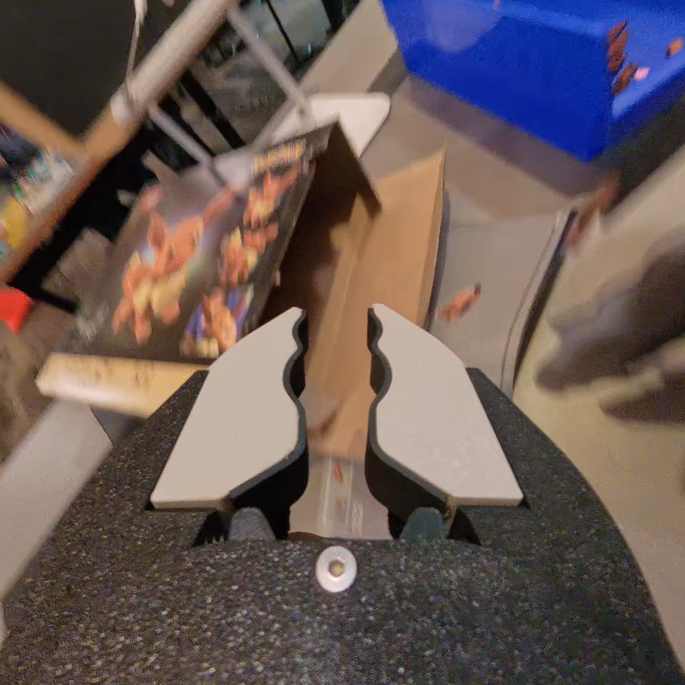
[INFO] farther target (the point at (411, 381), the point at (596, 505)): The point at (411, 381)
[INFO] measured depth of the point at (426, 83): 15.3 inches
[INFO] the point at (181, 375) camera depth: 9.1 inches
